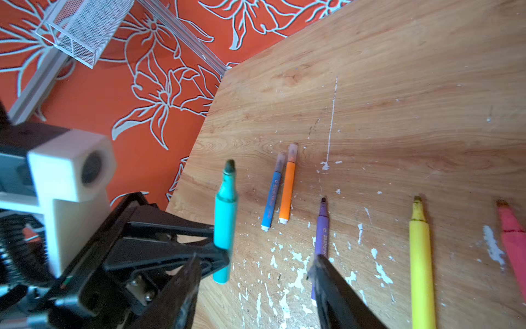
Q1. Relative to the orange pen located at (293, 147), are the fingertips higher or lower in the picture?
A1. lower

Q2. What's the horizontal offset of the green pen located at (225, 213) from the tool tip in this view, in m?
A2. left 0.019m

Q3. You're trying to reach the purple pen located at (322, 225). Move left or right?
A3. right

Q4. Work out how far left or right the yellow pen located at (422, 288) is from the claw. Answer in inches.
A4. right 5.9in

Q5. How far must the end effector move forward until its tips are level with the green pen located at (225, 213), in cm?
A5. 3.2cm

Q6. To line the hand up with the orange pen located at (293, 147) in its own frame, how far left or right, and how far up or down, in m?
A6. right 0.071m; down 0.049m

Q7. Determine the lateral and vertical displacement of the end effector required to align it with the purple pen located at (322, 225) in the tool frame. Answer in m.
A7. right 0.091m; down 0.099m

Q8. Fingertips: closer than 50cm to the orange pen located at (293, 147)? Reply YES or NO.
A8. YES

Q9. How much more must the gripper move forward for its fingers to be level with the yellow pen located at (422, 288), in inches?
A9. 1.4in

